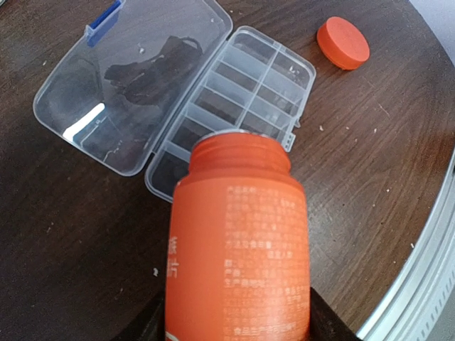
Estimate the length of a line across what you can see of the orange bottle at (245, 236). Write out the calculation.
Actual span ≈ 4.6 cm
Edge pixels: (168, 236), (308, 236)
Span in the image = 308 - 168 = 140 px
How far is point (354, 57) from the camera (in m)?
0.172
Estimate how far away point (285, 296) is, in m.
0.062
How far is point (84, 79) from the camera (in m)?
0.127
